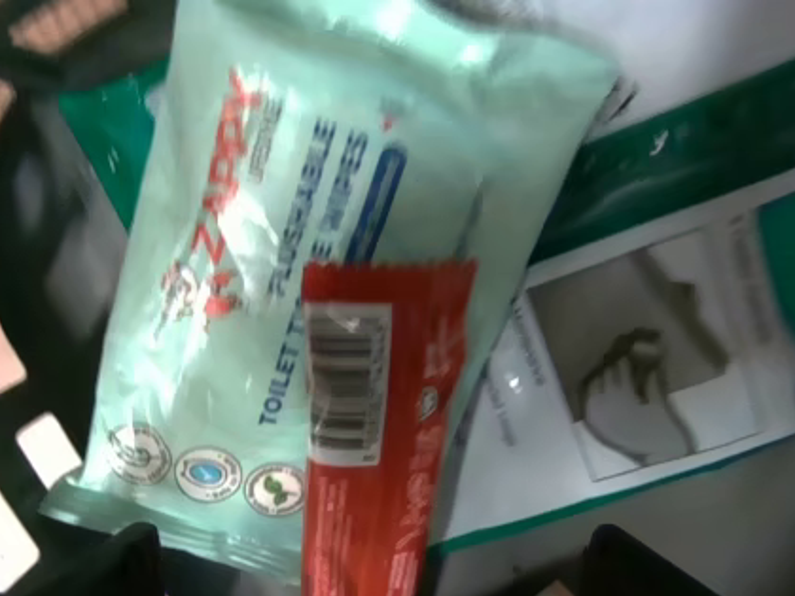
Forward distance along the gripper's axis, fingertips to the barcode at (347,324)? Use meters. The barcode at (347,324): 0.031 m.
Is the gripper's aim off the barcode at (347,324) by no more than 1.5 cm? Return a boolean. false
